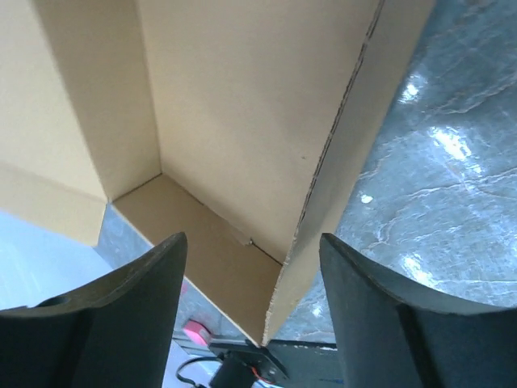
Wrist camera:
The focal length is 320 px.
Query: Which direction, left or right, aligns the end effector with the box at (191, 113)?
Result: Left
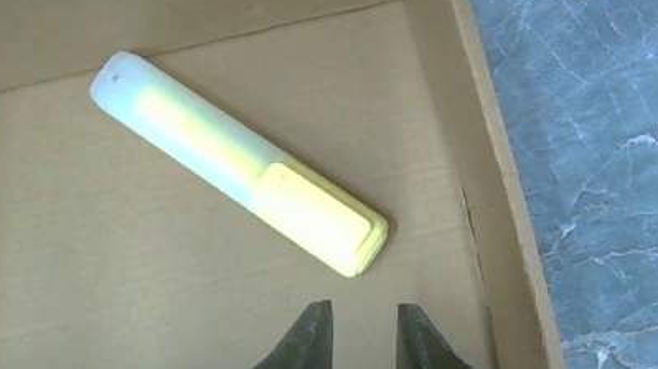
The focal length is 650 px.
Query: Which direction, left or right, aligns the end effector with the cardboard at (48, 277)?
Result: Left
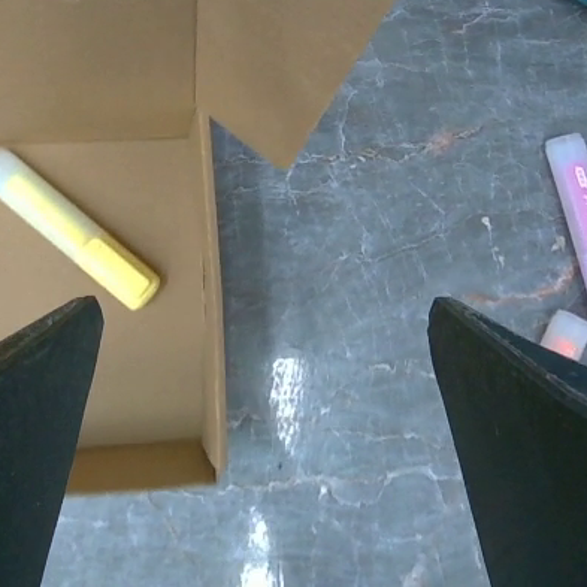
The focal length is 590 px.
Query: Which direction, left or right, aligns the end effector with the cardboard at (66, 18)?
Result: Left
